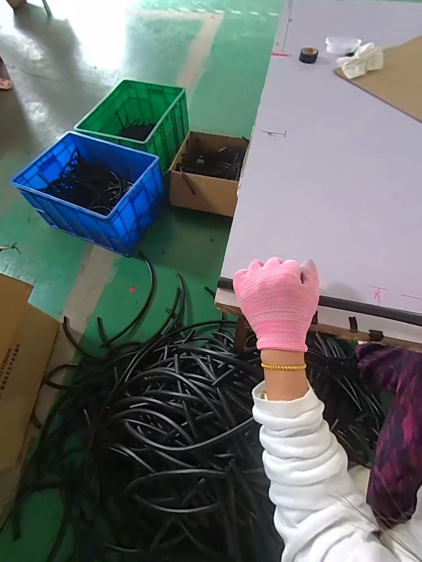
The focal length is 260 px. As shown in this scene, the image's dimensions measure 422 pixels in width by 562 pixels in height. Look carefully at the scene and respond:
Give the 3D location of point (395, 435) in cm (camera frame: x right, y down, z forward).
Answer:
(29.2, 24.3, 40.4)

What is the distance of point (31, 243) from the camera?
49.44 inches

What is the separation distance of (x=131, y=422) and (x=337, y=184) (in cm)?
92.8

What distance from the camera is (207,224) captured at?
4.137 feet

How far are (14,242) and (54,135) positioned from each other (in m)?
0.89

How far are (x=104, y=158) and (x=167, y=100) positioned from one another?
561 millimetres

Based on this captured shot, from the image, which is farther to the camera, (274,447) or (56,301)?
(56,301)

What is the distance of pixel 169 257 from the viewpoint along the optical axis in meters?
1.22

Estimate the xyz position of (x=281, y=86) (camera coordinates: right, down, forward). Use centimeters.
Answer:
(19.1, -52.5, 69.2)

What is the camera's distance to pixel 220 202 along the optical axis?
3.943 ft

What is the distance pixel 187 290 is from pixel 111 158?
0.78 metres

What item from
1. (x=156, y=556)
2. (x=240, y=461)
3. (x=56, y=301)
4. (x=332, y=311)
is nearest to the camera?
(x=332, y=311)

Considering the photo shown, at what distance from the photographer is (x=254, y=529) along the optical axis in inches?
22.35

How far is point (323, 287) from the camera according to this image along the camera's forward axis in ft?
1.16

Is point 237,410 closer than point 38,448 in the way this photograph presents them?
Yes

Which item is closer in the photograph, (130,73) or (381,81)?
(381,81)

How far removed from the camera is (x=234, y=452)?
0.57 meters

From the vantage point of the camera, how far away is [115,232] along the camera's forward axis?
1.07 m

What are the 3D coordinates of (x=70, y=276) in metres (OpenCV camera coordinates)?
(-0.646, -0.018, 1.174)

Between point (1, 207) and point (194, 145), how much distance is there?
110.9 centimetres

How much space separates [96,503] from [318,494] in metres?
0.77

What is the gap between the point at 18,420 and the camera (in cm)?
81.5

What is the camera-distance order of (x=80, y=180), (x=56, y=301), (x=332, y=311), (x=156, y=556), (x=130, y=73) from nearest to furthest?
(x=332, y=311) → (x=156, y=556) → (x=56, y=301) → (x=80, y=180) → (x=130, y=73)
